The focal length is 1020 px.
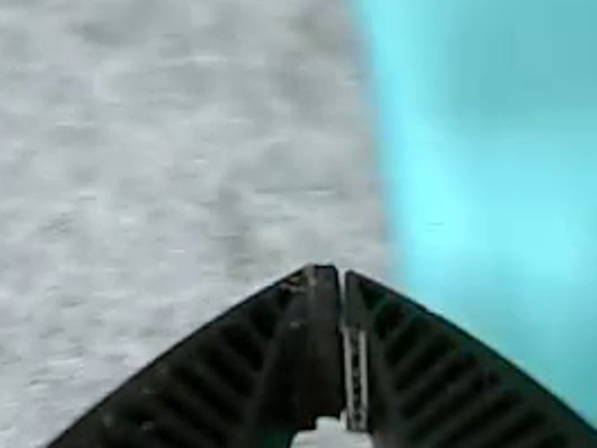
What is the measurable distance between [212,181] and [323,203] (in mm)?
20

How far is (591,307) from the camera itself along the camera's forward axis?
0.554 feet

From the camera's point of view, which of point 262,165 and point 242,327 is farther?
point 262,165

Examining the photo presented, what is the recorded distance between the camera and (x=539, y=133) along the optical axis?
0.540ft

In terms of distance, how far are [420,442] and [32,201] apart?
0.361ft

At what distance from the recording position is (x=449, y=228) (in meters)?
0.169

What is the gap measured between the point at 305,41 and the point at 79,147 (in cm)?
4.4

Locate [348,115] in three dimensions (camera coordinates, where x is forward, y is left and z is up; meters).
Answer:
(0.177, -0.009, 0.019)

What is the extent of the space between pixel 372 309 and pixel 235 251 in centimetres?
7.5

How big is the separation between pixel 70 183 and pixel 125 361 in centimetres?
3.7

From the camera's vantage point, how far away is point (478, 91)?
0.538 feet

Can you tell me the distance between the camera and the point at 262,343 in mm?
115

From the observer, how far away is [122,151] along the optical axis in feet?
0.597

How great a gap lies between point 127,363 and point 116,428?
0.336ft

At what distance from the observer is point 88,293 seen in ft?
0.637

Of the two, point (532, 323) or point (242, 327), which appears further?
point (532, 323)

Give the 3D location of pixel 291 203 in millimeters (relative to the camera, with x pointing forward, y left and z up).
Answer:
(185, 1, 4)

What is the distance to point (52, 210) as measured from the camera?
0.188 meters

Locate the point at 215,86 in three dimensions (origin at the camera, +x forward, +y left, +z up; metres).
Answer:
(0.176, 0.014, 0.024)

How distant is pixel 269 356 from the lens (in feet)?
0.364
